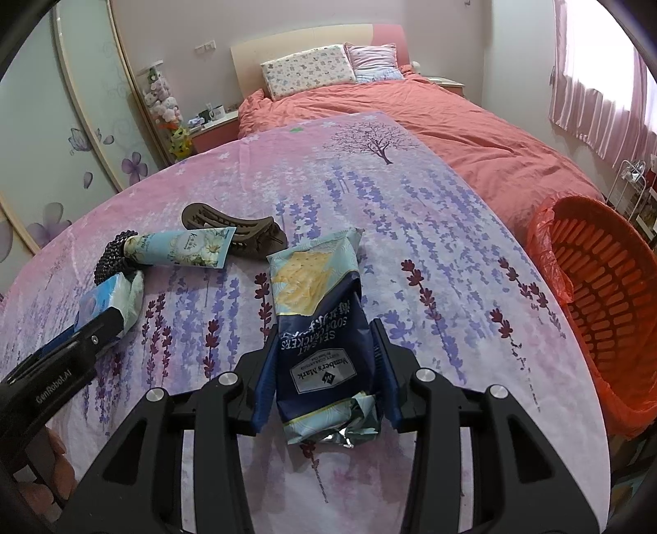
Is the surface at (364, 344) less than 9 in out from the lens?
Yes
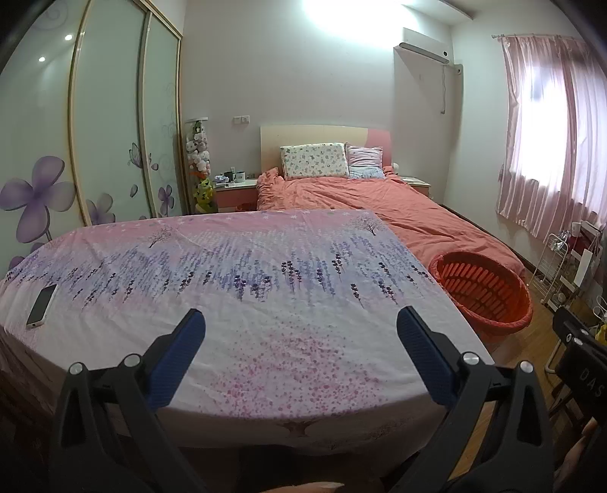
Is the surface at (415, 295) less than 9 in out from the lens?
No
